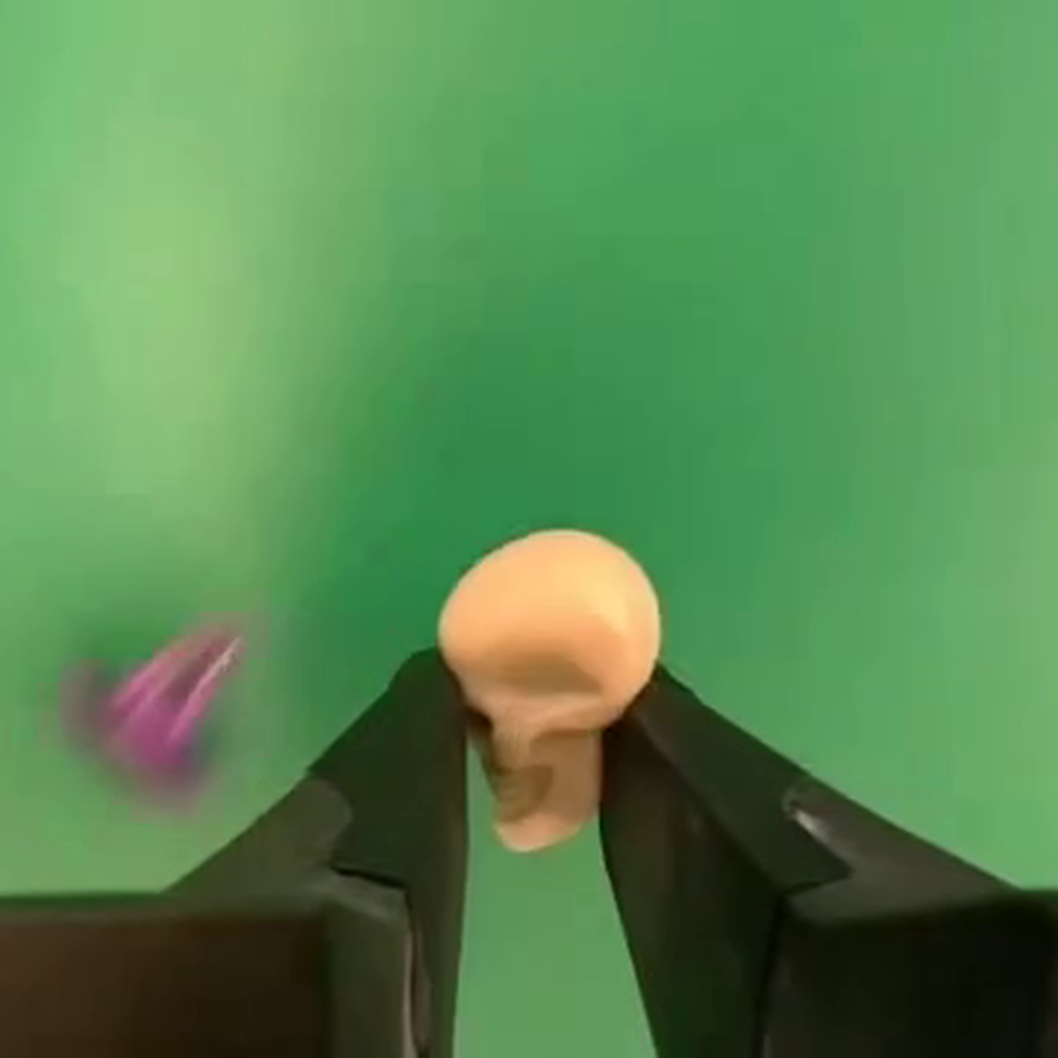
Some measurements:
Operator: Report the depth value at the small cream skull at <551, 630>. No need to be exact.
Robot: 9 centimetres
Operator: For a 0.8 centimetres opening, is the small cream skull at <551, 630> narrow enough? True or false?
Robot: False
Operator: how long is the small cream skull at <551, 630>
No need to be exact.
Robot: 3 centimetres
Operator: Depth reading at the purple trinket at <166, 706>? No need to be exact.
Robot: 12 centimetres
